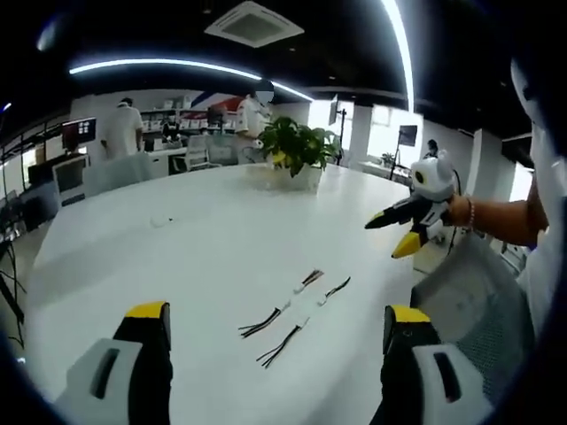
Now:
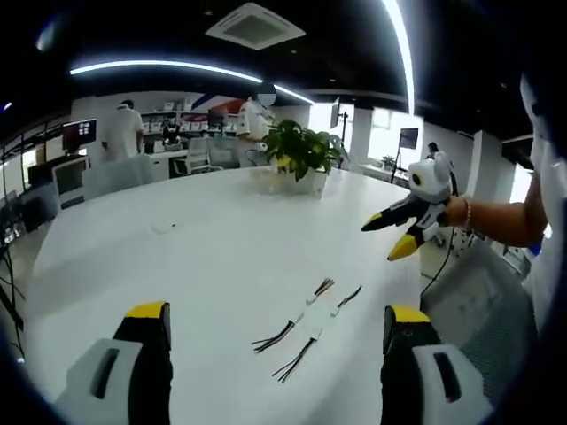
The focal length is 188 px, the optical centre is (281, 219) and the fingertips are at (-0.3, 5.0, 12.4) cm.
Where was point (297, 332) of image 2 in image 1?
[283, 319]
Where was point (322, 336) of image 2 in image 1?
[308, 324]
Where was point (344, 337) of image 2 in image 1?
[330, 326]
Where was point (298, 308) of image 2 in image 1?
[286, 296]
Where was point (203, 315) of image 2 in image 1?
[195, 303]
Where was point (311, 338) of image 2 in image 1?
[296, 326]
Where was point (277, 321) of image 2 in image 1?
[265, 309]
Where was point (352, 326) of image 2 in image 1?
[339, 316]
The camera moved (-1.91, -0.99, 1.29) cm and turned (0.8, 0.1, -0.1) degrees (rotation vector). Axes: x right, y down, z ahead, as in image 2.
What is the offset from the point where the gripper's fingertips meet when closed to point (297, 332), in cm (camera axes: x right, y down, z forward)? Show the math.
Match in image 1: (283, 319)
Lens distortion: too large to triangulate
Estimated depth ≈ 22.5 cm
Right of the camera ≈ 2.1 cm
Down from the camera ≈ 15.6 cm
Offset = (right, down, depth) − fingertips = (2.1, 15.6, 22.5) − (-0.3, 5.0, 12.4) = (2.4, 10.6, 10.1) cm
Would the fingertips close on that exact spot? no
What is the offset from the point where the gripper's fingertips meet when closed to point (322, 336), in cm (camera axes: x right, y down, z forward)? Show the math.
Match in image 1: (308, 324)
Lens distortion: too large to triangulate
Estimated depth ≈ 22.0 cm
Right of the camera ≈ 5.7 cm
Down from the camera ≈ 16.2 cm
Offset = (right, down, depth) − fingertips = (5.7, 16.2, 22.0) − (-0.3, 5.0, 12.4) = (6.0, 11.2, 9.6) cm
Would the fingertips close on that exact spot? no
